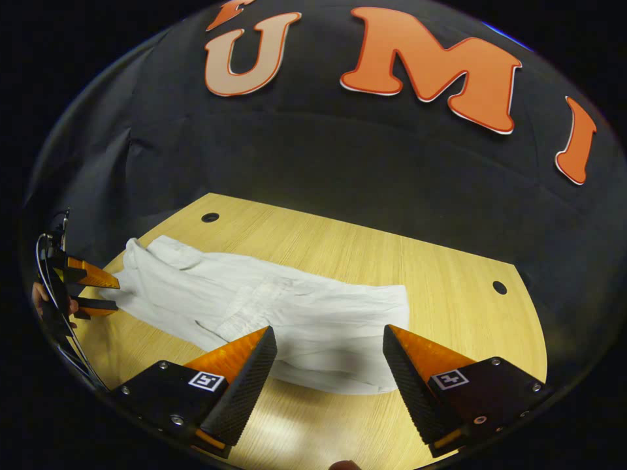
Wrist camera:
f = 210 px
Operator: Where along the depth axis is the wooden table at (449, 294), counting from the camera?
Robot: 38.4 centimetres
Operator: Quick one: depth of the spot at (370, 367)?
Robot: 22.1 centimetres
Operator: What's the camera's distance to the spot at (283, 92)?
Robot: 35.7 centimetres
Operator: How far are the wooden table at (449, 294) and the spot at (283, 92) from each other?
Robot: 63.6 centimetres
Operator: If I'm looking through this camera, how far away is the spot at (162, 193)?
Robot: 69.8 centimetres
